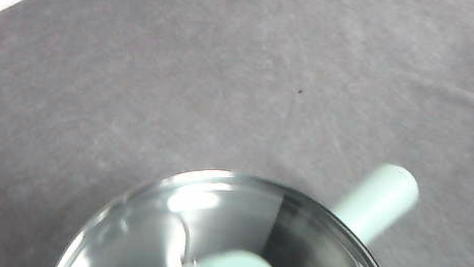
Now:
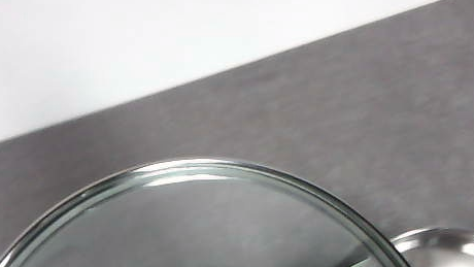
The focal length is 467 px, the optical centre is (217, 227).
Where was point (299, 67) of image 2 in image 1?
[33, 22]
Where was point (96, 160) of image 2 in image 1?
out of view
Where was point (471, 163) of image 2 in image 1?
[258, 93]
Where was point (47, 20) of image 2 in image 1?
out of view
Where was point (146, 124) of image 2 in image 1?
out of view
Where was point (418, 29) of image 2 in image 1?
out of view
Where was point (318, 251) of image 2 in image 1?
hidden
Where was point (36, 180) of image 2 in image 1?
out of view
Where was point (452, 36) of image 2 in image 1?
out of view
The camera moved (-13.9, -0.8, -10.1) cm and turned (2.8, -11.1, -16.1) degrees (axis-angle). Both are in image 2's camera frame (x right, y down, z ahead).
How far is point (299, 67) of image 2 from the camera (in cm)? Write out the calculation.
Match in image 1: (33, 22)
Lens distortion: small
Without the rotation = (33, 22) rotated by (-2.8, 11.1, 16.1) degrees = (188, 29)
Parallax in x = 188 - 299 = -111 px
Pixels from centre = 188 - 217 = -29 px
Depth = (focal length × move right - pixels from centre × move ahead) / parallax = (467 × (-13.9) - (-29) × (-10.1)) / (-111) = (-6491.3 - 292.9) / (-111) = -6784.2 / (-111) = 61.1 cm
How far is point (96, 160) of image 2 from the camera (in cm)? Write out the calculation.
Match in image 1: out of view, so can't triangulate
Depth by eye ≈ 52.3 cm
